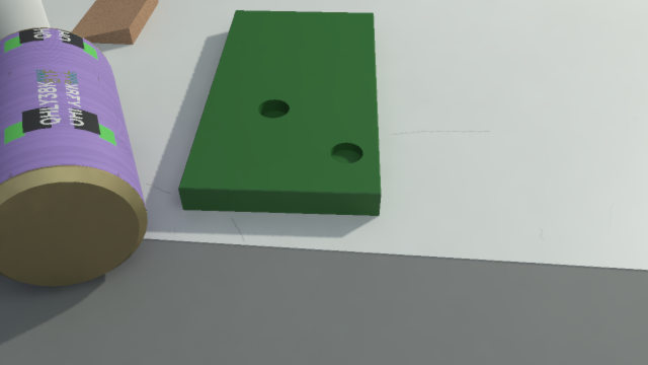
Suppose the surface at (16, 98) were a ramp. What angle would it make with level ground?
Approximately 12 deg.

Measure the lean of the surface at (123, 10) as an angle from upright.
Approximately 76 deg.

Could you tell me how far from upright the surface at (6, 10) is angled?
Approximately 0 deg.

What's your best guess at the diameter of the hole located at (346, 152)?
Approximately 0.7 inches.

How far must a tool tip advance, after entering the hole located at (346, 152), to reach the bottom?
Approximately 0.2 inches.

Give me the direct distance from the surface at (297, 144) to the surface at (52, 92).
Approximately 4.6 inches.

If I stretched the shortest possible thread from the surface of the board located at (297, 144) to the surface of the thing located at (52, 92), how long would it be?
Approximately 0.8 inches.

